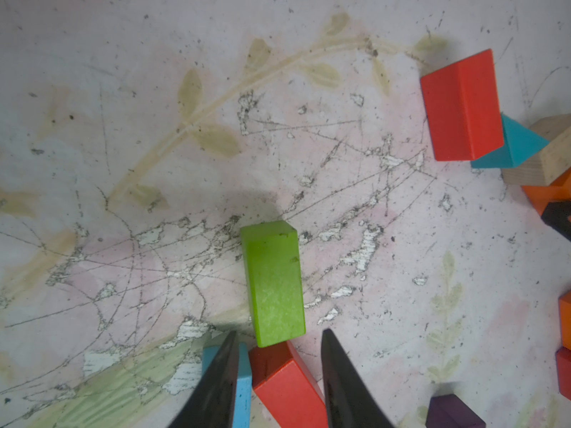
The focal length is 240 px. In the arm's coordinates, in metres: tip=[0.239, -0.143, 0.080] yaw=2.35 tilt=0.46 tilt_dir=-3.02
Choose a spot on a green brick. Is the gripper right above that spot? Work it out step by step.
Green brick: at (269, 239)
Spot straight below the gripper: (260, 298)
Gap right in the picture: about 0.005 m
Gap up in the picture: about 0.031 m
Picture right, in the arm's axes = (cos(yaw), sin(yaw)) = (cos(2.35), sin(2.35)) = (-0.703, 0.711)
Picture up, in the arm's axes = (-sin(yaw), cos(yaw)) = (-0.711, -0.703)
Move = gap right * picture right + gap up * picture up = 0.005 * (-0.703, 0.711) + 0.031 * (-0.711, -0.703) = (-0.026, -0.018) m
New position = tip + move = (0.239, -0.143) + (-0.026, -0.018) = (0.213, -0.161) m
Distance to move = sqrt((-0.026)^2 + (-0.018)^2) = 0.032 m
Lined up (within 0.02 m)? 0.032 >= 0.02, so no
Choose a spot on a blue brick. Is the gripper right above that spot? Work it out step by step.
Blue brick: at (524, 143)
Spot straight below the gripper: (260, 298)
Gap right in the picture: about 0.190 m
Gap up in the picture: about 0.085 m
Picture right, in the arm's axes = (cos(yaw), sin(yaw)) = (cos(2.35), sin(2.35)) = (-0.703, 0.711)
Picture up, in the arm's axes = (-sin(yaw), cos(yaw)) = (-0.711, -0.703)
Move = gap right * picture right + gap up * picture up = 0.190 * (-0.703, 0.711) + 0.085 * (-0.711, -0.703) = (-0.194, 0.075) m
New position = tip + move = (0.239, -0.143) + (-0.194, 0.075) = (0.045, -0.068) m
Distance to move = sqrt((-0.194)^2 + 0.075^2) = 0.208 m
Lined up (within 0.02 m)? 0.208 >= 0.02, so no
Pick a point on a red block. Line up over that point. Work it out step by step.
Red block: at (460, 88)
Spot straight below the gripper: (260, 298)
Gap right in the picture: about 0.128 m
Gap up in the picture: about 0.114 m
Picture right, in the arm's axes = (cos(yaw), sin(yaw)) = (cos(2.35), sin(2.35)) = (-0.703, 0.711)
Picture up, in the arm's axes = (-sin(yaw), cos(yaw)) = (-0.711, -0.703)
Move = gap right * picture right + gap up * picture up = 0.128 * (-0.703, 0.711) + 0.114 * (-0.711, -0.703) = (-0.171, 0.011) m
New position = tip + move = (0.239, -0.143) + (-0.171, 0.011) = (0.068, -0.132) m
Distance to move = sqrt((-0.171)^2 + 0.011^2) = 0.171 m
Lined up before the move (within 0.02 m)? 0.171 >= 0.02, so no
